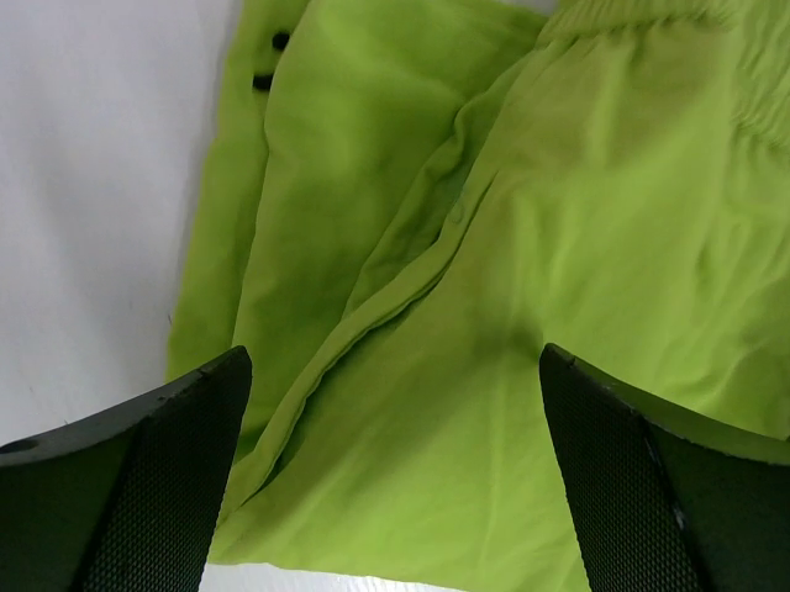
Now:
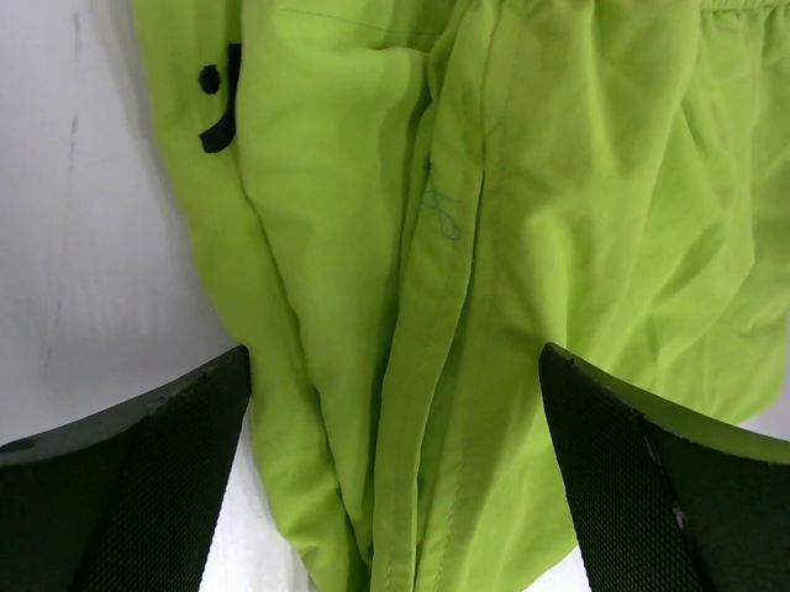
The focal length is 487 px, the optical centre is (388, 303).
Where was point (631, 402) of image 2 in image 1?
on the gripper
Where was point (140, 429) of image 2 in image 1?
on the gripper
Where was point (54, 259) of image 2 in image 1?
hidden
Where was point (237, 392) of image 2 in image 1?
on the gripper
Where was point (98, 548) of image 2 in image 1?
on the gripper
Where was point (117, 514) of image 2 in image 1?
on the gripper
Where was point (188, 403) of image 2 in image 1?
on the gripper
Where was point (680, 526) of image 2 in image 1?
on the gripper
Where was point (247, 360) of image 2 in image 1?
on the gripper
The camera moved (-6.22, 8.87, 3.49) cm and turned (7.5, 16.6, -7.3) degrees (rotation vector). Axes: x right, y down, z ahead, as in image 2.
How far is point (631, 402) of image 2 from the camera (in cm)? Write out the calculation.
In image 1: it moves with the camera, so can't triangulate
Depth ≈ 9.8 cm
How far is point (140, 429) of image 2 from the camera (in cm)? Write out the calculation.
In image 1: it moves with the camera, so can't triangulate
Depth ≈ 9.0 cm
